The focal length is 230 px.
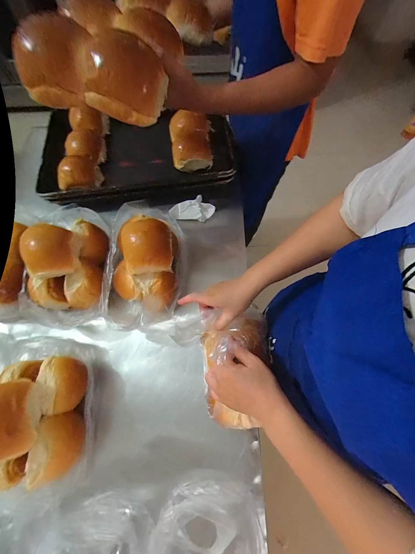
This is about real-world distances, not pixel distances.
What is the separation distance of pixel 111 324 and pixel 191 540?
1.369 feet

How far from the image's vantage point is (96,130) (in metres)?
0.80

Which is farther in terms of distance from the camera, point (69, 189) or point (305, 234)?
point (69, 189)

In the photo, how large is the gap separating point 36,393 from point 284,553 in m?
1.35

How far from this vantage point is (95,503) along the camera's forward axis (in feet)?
1.58

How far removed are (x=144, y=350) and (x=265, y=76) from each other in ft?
2.21

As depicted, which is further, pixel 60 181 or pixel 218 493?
pixel 60 181

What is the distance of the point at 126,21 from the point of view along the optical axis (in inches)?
15.99

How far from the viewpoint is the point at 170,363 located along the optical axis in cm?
58.1

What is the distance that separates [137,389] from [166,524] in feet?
0.82

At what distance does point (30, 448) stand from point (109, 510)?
0.21m

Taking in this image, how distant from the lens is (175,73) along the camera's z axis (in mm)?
408

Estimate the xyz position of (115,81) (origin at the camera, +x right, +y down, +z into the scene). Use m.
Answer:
(-0.134, -0.284, 0.335)

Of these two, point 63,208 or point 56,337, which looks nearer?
point 56,337

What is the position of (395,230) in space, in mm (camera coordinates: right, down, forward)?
(161, -40, 197)

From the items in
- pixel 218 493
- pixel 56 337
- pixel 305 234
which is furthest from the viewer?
pixel 56 337

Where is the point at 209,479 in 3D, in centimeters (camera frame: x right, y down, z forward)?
(0.4, 43.1, 49.1)

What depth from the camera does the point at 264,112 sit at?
0.56m

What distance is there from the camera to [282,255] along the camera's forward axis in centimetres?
40.9

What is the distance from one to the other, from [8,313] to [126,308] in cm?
28.8

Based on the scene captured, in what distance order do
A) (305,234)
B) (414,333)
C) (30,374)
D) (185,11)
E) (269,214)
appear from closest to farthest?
(414,333) → (305,234) → (30,374) → (185,11) → (269,214)

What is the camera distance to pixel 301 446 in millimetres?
283

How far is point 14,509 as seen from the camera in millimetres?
447
